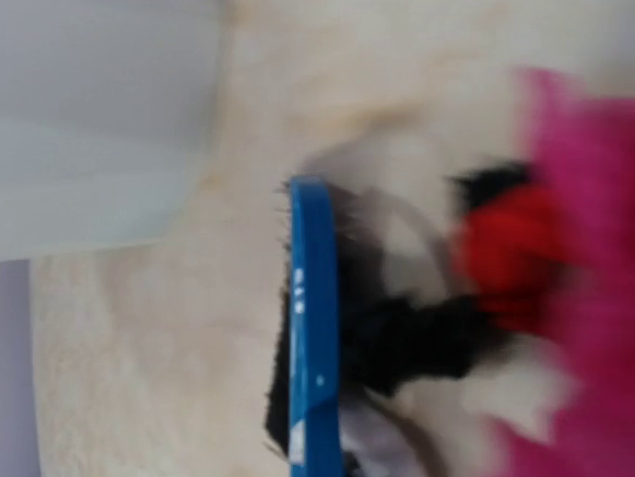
Operator: Say which is more distant from the camera: pixel (134, 115) or pixel (549, 390).
Robot: Pixel (134, 115).
Operator: How much further from the lens than pixel (188, 405) is pixel (11, 395)?
Robot: 32.7cm.
Operator: What's the spatial distance between pixel (188, 405) and pixel (83, 217)?
Robot: 10.1cm.
Operator: How much distance separates the camera from pixel (443, 474)?
Robot: 14.2cm.
Operator: How far off is pixel (357, 432) from whoever took this picture?
Robot: 15.8cm.
Operator: How far are pixel (549, 390) and pixel (11, 395) from each other?
Robot: 63.7cm.
Operator: Please give distance of pixel (134, 115) from pixel (357, 432).
Robot: 14.1cm.
